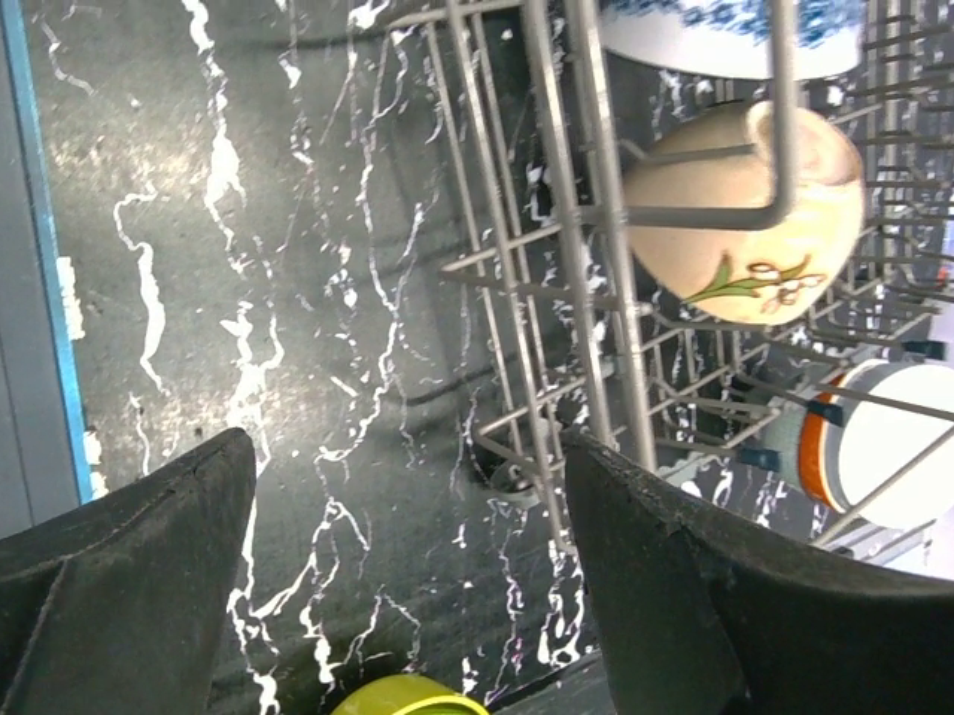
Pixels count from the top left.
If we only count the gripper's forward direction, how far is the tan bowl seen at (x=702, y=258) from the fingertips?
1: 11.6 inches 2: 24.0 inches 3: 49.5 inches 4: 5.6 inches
4
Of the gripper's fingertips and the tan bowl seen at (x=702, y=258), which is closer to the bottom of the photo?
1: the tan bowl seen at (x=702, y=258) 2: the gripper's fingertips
2
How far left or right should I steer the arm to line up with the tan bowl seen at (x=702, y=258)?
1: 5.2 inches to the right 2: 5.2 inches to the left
1
